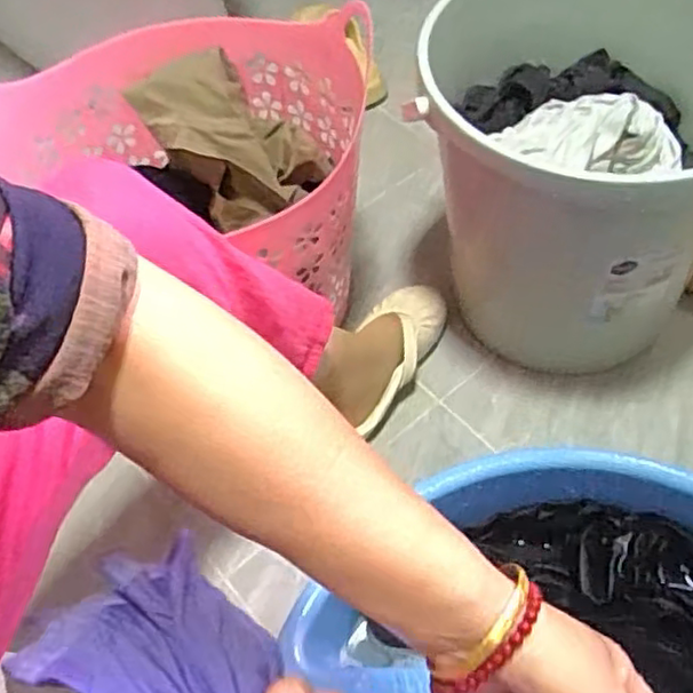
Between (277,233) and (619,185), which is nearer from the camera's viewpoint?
(619,185)

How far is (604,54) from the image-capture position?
2.803ft

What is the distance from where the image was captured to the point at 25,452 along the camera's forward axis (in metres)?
0.430

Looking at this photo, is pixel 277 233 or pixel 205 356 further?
pixel 277 233

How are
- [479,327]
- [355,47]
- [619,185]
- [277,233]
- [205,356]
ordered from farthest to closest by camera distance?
[479,327], [355,47], [277,233], [619,185], [205,356]

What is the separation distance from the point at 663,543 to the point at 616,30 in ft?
1.844

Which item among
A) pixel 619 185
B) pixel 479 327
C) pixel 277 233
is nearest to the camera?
pixel 619 185

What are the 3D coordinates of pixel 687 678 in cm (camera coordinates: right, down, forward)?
(28.1, 27.3, 58.7)

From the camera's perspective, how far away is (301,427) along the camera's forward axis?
0.304 metres

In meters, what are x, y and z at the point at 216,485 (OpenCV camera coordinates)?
(-0.052, 0.057, 0.303)

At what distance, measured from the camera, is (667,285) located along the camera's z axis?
743 mm

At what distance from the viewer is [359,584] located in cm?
31.1

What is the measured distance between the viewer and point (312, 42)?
0.824 meters

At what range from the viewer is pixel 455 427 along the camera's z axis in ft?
2.805

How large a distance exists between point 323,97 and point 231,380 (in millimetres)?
630

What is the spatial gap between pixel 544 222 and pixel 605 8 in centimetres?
32.7

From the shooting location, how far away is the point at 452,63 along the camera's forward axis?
0.918 metres

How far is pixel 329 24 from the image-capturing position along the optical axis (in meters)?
0.774

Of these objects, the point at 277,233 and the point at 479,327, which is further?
the point at 479,327

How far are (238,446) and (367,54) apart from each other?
23.24 inches

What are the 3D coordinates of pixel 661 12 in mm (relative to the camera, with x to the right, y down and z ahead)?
(338, -357, 778)

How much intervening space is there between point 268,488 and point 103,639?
11.7cm

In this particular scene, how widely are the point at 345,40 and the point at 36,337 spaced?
621mm
